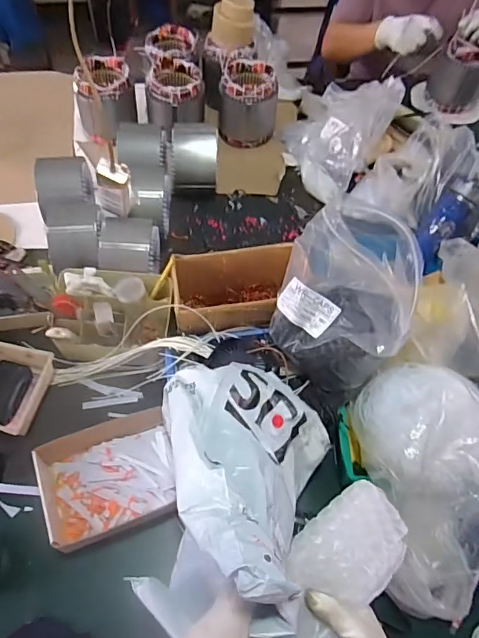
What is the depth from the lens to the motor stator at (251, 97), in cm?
119.2
